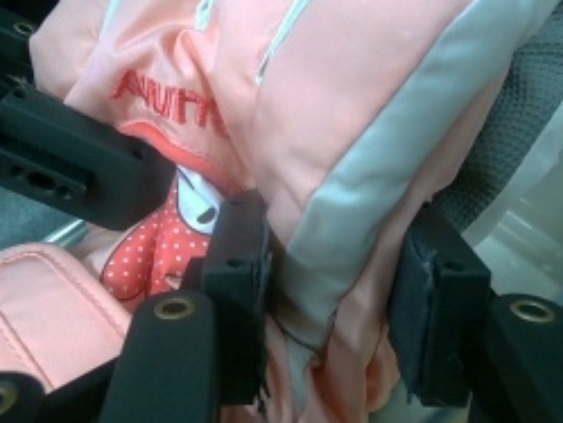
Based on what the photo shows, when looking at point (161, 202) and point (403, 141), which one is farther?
point (161, 202)

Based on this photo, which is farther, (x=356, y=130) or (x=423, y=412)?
(x=423, y=412)

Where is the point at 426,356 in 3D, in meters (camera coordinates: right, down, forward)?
(0.022, 0.023, 0.077)

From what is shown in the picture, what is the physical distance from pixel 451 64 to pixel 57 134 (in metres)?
0.07

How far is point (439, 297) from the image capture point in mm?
73

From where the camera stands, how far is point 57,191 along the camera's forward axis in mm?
100

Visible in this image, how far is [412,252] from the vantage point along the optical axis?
8.3 centimetres

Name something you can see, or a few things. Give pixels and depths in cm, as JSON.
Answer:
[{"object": "glove", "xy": [340, 109], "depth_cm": 7.5}]

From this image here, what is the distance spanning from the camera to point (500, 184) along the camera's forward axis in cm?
11.4

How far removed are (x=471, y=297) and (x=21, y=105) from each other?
0.10 m

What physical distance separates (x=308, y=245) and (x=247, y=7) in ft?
0.14

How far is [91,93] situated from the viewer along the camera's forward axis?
98 millimetres

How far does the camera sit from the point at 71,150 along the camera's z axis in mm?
95

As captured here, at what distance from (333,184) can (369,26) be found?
2.4 centimetres

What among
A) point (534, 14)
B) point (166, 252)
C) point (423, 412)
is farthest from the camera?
point (423, 412)

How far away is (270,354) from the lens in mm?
93

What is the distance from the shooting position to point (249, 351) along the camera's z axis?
0.07 meters

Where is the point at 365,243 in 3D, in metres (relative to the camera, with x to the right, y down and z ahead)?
(0.014, 0.005, 0.084)
